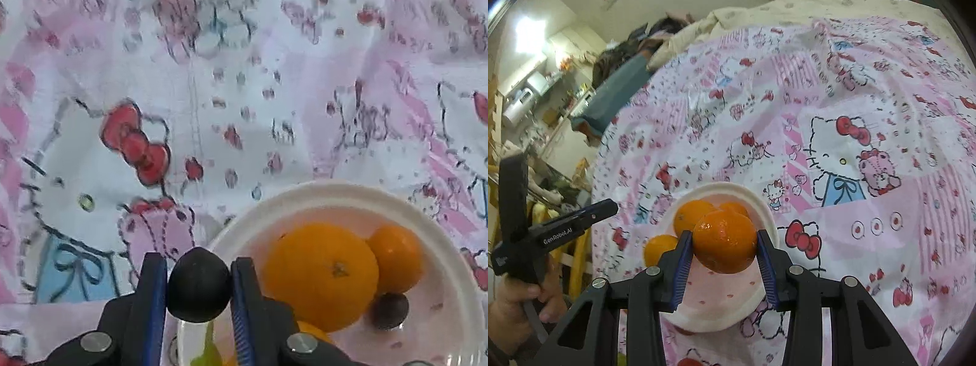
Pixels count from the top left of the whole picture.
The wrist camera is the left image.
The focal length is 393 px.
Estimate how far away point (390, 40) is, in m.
0.32
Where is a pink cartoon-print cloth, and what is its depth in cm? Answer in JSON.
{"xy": [131, 48], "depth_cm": 28.8}
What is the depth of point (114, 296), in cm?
19.9
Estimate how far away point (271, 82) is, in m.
0.27
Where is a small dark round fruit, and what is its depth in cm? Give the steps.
Position in the image: (199, 285)
Edge pixels: (183, 321), (216, 255)
Apparent span = √((216 - 183)² + (321 - 255)²) = 74 px
Physical span ≈ 2.3 cm
Distance from the camera = focal length · physical span / apparent span = 393 · 2.3 / 74 = 12.2 cm
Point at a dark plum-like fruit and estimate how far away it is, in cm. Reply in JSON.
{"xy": [391, 312], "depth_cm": 21.4}
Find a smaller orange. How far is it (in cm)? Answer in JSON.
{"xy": [396, 256], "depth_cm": 20.5}
